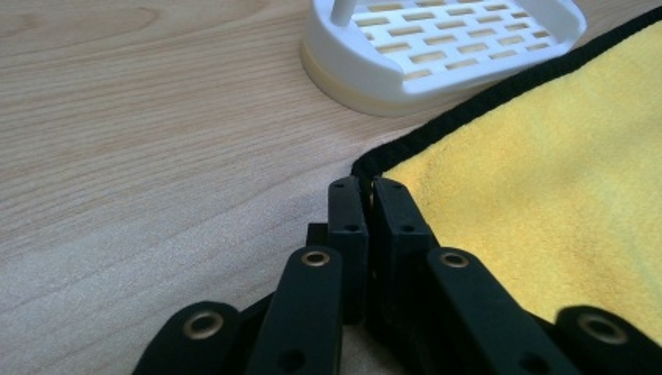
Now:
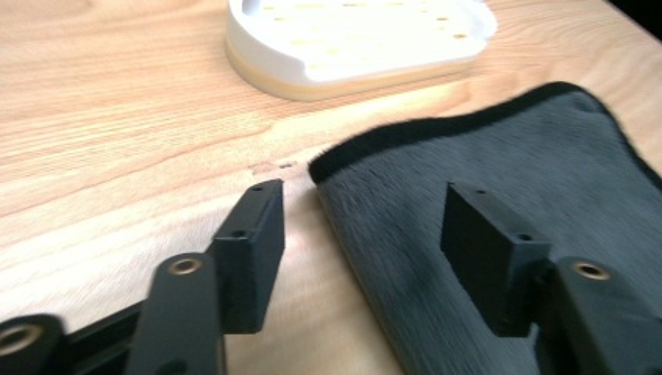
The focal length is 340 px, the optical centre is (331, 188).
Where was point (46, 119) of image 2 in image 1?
[129, 151]
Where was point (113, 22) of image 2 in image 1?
[182, 34]
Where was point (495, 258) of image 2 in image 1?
on the gripper
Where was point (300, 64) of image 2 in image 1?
[395, 77]
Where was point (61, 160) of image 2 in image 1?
[151, 199]
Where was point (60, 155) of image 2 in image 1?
[149, 193]
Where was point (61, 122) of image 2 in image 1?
[145, 154]
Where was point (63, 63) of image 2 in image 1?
[138, 84]
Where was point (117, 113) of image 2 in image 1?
[201, 140]
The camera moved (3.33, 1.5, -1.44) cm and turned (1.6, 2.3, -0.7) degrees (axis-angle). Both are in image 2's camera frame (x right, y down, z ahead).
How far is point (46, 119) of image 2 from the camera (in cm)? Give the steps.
In image 1: (129, 151)
Lens distortion: small
Corrected for the turn = (129, 151) rotated by (-1.6, -2.3, 0.7) degrees = (111, 157)
Disparity in x = 111 - 46 = 65 px
Pixels from centre = 111 - 331 = -220 px
Depth = (focal length × move right - pixels from centre × move ahead) / disparity = (340 × 3.33 - (-220) × (-1.44)) / 65 = (1132.2 - 316.8) / 65 = 815.4 / 65 = 12.5 cm
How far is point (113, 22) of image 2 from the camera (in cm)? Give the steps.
In image 1: (182, 34)
Lens distortion: small
Corrected for the turn = (182, 34) rotated by (-1.6, -2.3, 0.7) degrees = (169, 41)
Disparity in x = 169 - 113 = 56 px
Pixels from centre = 169 - 331 = -162 px
Depth = (focal length × move right - pixels from centre × move ahead) / disparity = (340 × 3.33 - (-162) × (-1.44)) / 56 = (1132.2 - 233.28) / 56 = 898.92 / 56 = 16.1 cm
